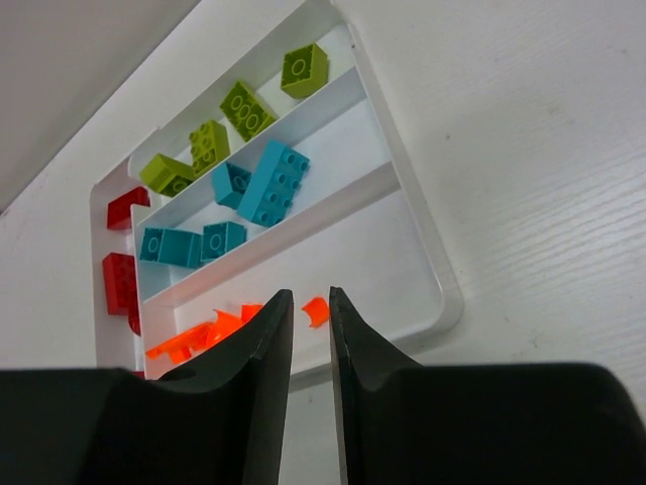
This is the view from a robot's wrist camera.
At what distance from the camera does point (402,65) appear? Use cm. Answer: 28.9 cm or so.
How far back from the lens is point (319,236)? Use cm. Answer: The depth is 30.2 cm.
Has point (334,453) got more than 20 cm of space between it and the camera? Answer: yes
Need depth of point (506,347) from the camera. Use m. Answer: The camera is 0.219 m from point (506,347).
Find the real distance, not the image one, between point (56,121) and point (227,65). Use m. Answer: Estimated: 0.373 m.
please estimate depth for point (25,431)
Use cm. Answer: Somewhere near 3.1 cm.
